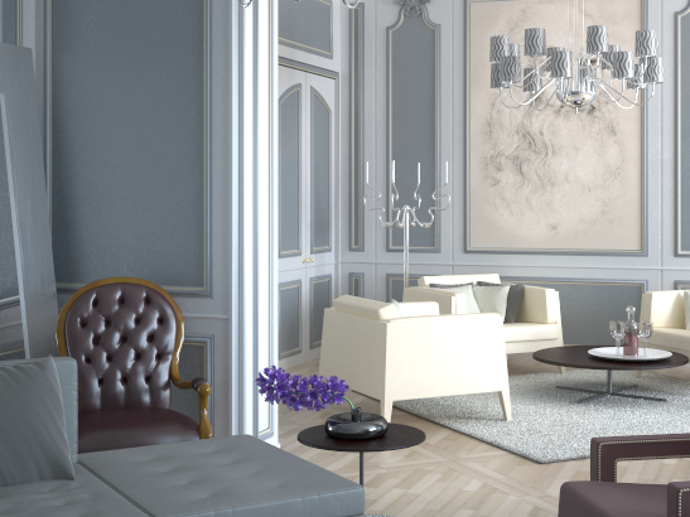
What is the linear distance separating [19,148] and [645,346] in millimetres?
3604

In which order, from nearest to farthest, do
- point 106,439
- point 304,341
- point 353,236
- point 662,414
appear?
1. point 106,439
2. point 662,414
3. point 304,341
4. point 353,236

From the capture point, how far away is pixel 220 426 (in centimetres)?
468

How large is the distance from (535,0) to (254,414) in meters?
4.25

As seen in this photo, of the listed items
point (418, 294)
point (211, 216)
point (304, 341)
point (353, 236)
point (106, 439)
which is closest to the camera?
point (106, 439)

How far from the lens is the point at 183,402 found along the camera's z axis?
4731 mm

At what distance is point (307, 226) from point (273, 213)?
2984 millimetres

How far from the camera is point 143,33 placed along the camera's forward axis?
4.71m

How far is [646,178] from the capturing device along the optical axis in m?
7.52

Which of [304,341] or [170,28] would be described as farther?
[304,341]

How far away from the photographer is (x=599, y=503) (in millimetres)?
2925

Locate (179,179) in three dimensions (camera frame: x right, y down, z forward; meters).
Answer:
(-0.69, -0.33, 4.68)

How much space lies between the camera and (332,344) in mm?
6048

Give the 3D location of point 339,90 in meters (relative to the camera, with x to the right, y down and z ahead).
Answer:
(-0.04, -1.26, 8.29)

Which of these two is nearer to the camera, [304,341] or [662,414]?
[662,414]

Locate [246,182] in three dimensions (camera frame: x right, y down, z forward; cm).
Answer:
(-40, -31, 460)

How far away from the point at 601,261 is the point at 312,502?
16.5 ft

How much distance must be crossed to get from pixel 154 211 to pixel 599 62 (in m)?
4.00

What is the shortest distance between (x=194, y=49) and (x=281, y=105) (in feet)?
8.96

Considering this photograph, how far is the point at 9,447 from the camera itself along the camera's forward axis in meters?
3.12

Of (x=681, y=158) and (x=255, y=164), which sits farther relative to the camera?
(x=681, y=158)

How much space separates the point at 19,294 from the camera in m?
4.61

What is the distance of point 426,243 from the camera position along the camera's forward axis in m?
8.11
